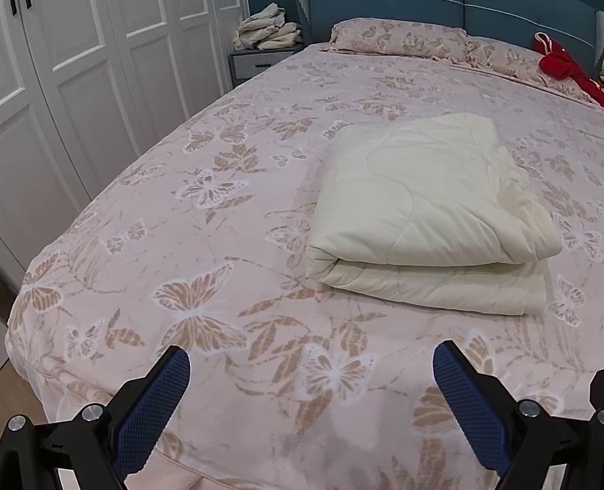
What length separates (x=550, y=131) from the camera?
2.108 ft

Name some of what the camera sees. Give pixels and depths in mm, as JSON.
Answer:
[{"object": "pink butterfly-print bed", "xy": [233, 241], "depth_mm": 401}, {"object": "cream quilted blanket", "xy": [431, 215], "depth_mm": 260}]

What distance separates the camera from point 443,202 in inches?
10.30

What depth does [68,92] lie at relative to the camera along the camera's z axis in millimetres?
807

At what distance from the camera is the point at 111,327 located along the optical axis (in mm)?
307

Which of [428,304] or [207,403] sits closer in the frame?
[207,403]

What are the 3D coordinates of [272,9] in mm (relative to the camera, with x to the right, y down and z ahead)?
(-204, -1536, 1613)

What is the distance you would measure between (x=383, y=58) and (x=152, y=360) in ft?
4.653

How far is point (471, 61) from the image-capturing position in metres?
1.111

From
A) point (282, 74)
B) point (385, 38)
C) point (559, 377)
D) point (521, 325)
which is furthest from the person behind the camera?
point (385, 38)

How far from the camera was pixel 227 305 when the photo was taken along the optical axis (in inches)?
12.83

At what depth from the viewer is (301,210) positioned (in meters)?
0.439

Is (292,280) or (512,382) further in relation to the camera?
(292,280)

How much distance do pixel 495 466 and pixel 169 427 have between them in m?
0.270

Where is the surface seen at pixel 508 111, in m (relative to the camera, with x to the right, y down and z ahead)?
(0.615, -0.410, 0.730)

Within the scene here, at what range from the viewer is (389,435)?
0.711 feet

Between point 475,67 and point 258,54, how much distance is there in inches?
49.12

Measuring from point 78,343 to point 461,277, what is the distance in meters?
0.433
